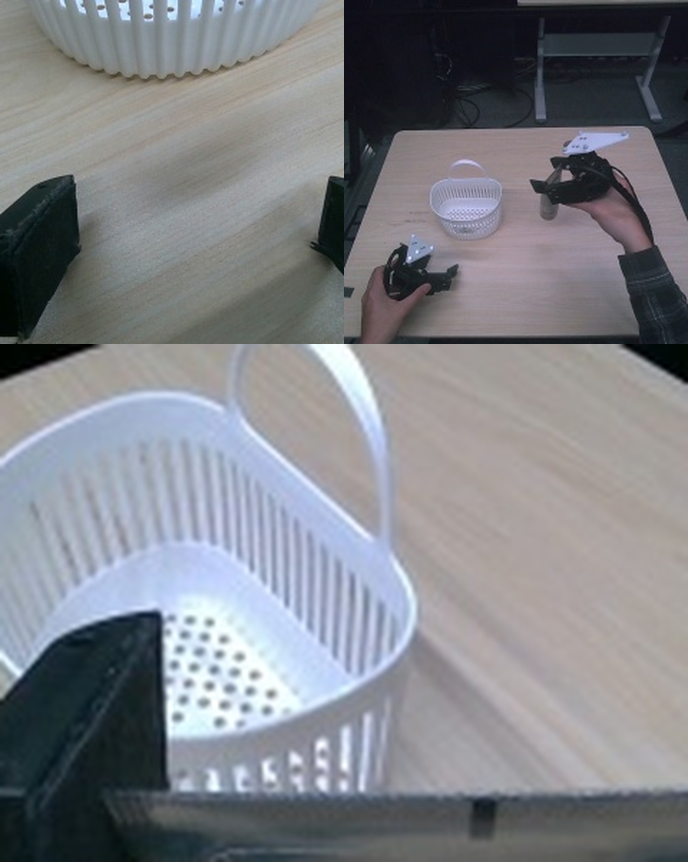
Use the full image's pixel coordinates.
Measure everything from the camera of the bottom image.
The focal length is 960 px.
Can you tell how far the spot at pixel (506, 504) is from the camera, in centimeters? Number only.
46.8
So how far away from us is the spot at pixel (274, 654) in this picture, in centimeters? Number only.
39.1
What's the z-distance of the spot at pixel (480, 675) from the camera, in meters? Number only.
0.395
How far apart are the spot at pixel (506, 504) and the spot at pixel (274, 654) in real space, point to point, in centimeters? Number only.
14.9
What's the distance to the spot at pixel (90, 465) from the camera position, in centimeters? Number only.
35.6
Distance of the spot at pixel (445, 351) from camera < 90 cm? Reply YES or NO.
YES
